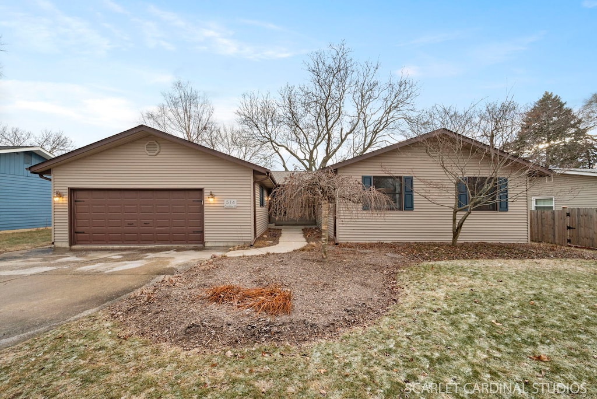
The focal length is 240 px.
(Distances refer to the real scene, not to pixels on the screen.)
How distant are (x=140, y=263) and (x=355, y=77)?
732 inches

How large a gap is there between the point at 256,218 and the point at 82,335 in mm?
7557

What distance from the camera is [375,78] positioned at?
60.6ft

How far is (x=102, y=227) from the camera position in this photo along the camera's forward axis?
8.78m

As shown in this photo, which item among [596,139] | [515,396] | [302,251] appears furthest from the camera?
[596,139]

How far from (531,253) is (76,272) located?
12.0 meters

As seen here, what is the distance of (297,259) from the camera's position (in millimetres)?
6078

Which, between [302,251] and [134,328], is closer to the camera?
[134,328]

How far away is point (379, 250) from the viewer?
7566mm

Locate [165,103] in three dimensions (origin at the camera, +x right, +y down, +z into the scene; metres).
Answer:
(-12.65, -9.15, 23.22)

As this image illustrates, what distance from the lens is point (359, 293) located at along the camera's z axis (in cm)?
398

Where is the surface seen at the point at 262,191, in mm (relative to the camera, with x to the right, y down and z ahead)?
(-1890, -415, 12836)

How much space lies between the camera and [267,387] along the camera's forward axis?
80.4 inches

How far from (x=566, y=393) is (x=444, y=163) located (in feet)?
27.0

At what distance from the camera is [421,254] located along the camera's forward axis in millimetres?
7141

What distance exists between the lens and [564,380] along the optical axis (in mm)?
2162

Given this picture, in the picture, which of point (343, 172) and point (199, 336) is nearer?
point (199, 336)

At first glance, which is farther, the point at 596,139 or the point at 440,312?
the point at 596,139

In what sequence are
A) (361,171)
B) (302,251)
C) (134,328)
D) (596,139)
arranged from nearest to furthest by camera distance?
1. (134,328)
2. (302,251)
3. (361,171)
4. (596,139)

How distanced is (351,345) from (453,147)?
8433 mm

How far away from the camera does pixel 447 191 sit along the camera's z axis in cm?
893

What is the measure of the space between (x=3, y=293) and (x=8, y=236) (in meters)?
11.5

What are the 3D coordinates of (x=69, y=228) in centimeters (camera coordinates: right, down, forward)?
(-816, 105, 866)
